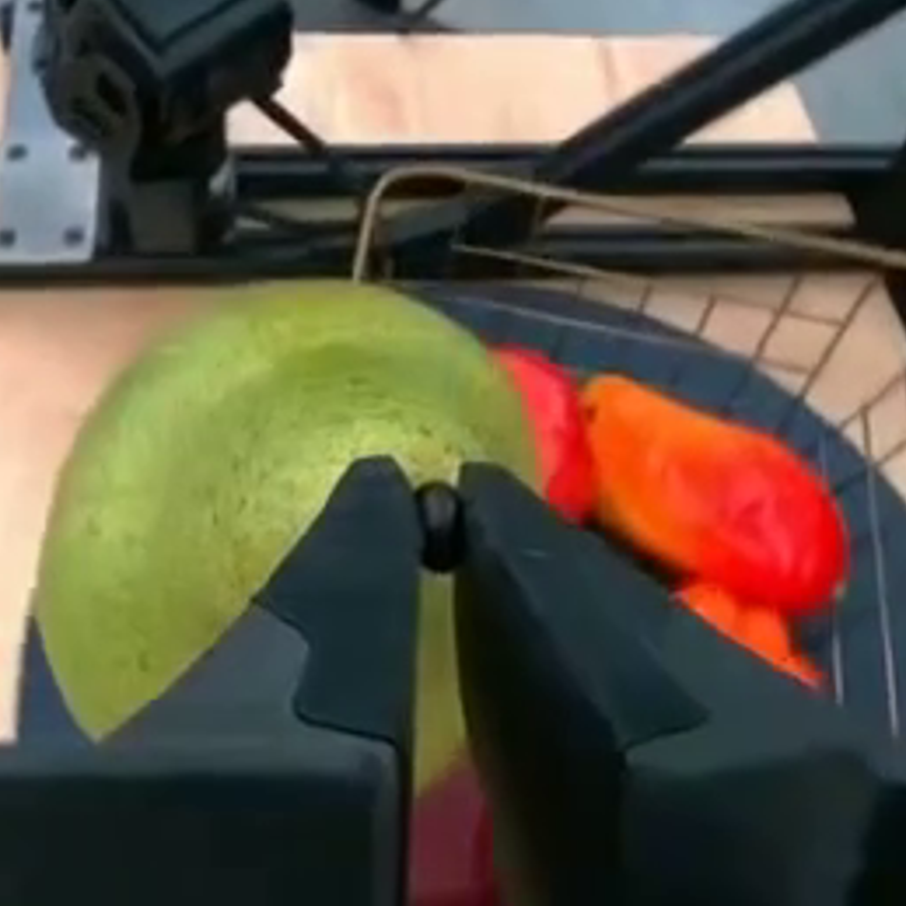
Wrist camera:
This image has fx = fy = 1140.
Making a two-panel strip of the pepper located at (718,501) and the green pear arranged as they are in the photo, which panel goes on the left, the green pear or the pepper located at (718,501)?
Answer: The green pear.
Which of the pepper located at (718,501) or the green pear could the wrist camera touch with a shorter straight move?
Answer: The green pear.
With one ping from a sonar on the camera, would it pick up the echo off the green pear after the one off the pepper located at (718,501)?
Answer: No.
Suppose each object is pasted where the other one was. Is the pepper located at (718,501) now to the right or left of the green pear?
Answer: Left.
